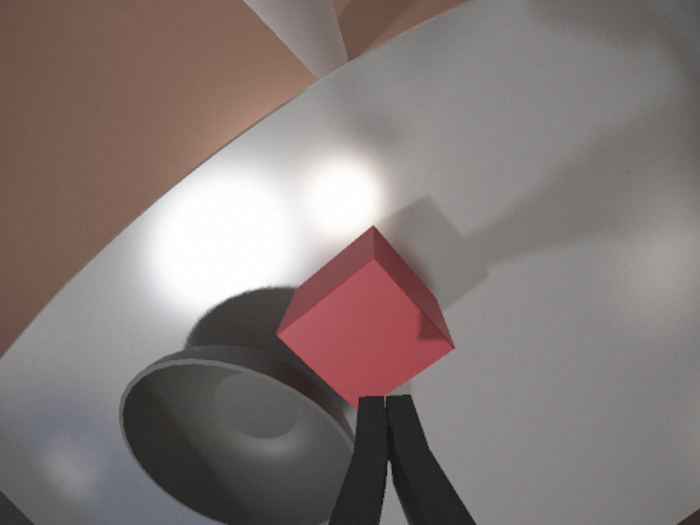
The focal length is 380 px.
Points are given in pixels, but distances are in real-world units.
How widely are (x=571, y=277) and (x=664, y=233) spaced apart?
8.1cm

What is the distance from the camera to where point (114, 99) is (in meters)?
0.808

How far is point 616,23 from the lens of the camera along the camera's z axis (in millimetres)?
158

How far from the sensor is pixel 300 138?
19.4 cm

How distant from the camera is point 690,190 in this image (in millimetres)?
185

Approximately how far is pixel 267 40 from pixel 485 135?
2.509ft

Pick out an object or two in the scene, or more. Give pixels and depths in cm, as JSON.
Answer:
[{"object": "cube", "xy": [366, 322], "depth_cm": 16.2}, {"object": "bowl", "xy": [238, 438], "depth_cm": 25.6}]

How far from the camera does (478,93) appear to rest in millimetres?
181

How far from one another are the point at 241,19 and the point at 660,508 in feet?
3.841

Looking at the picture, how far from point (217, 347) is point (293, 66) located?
2.507 feet

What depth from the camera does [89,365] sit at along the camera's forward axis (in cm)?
25.3

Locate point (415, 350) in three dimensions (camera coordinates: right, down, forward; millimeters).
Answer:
(29, 39, 165)

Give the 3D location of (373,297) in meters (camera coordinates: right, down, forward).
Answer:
(0.010, 0.015, 0.158)

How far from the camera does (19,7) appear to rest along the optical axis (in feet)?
2.306

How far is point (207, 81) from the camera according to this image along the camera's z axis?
792mm
